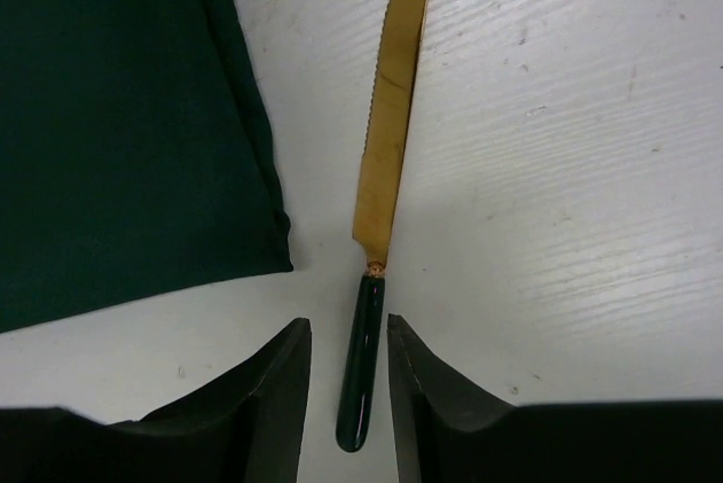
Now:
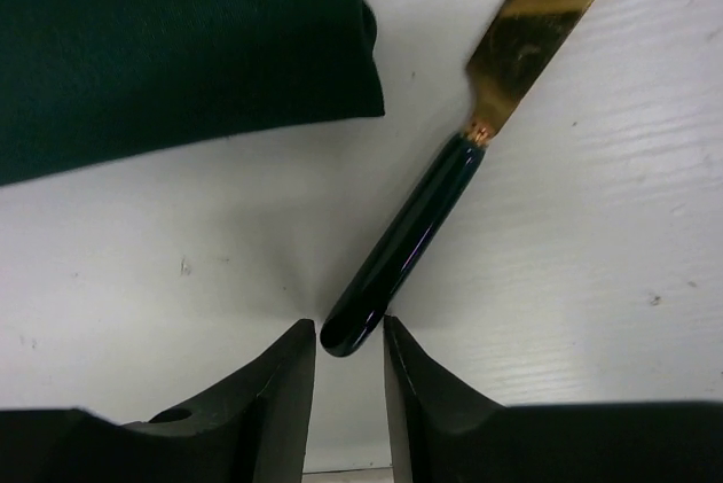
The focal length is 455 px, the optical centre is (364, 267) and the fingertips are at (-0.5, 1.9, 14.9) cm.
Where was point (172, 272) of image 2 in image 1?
[171, 376]
